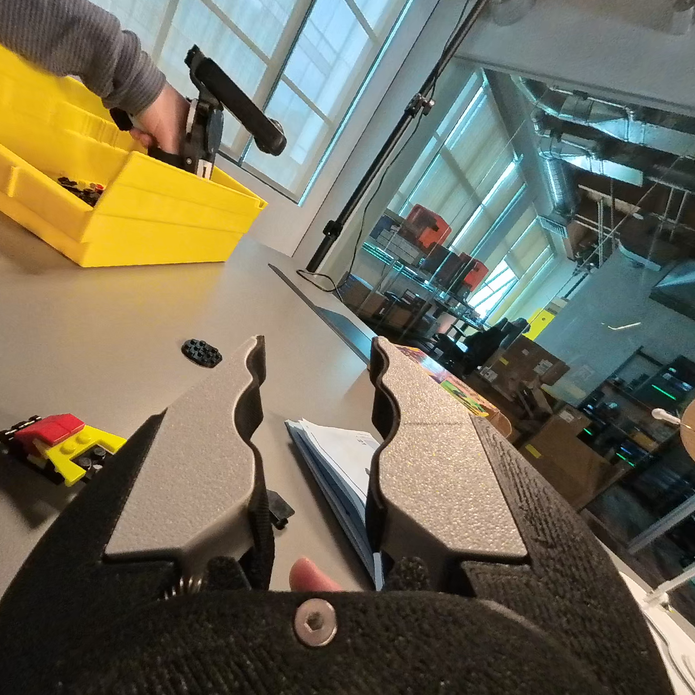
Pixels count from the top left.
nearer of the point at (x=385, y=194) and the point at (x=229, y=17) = the point at (x=229, y=17)
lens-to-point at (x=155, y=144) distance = 0.4 m
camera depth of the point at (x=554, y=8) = 2.8 m
